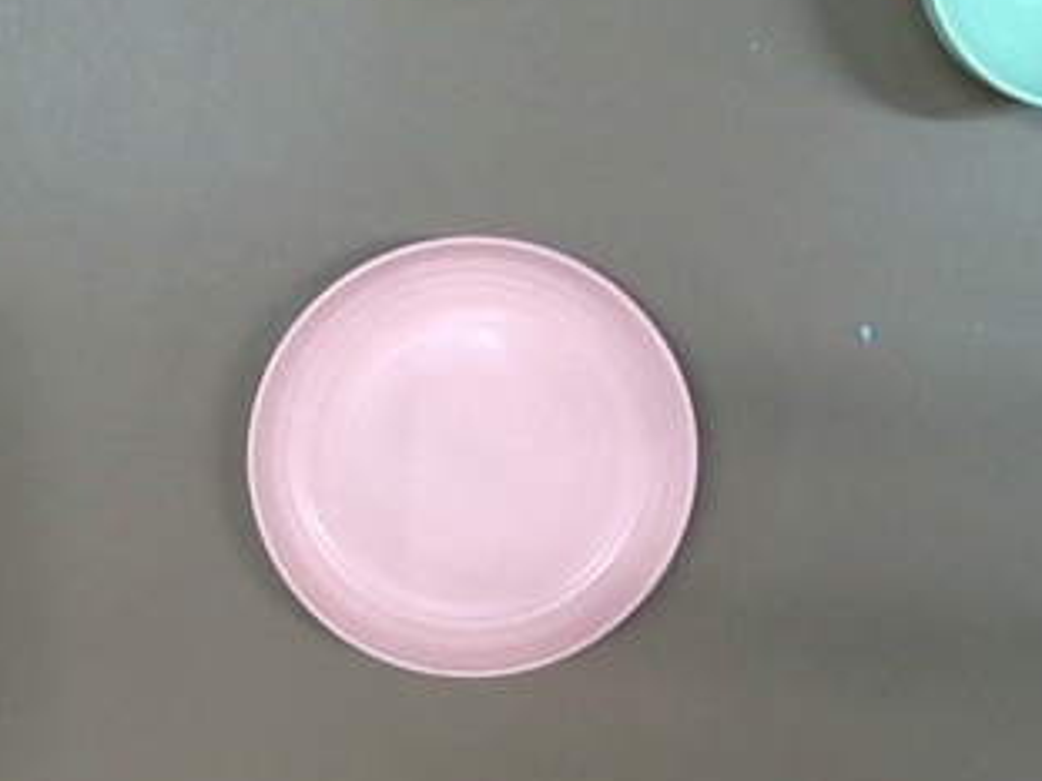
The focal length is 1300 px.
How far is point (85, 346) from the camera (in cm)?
60.0
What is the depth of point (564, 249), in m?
0.576
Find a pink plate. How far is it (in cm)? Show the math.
Location: (474, 457)
Edges: (249, 457), (698, 457)
Size in the image = 698 - 249 = 449 px
Physical size: about 20.1 cm
Distance = focal length * physical size / size in the image = 1300 * 20.1 / 449 = 58.2 cm
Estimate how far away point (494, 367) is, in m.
0.587
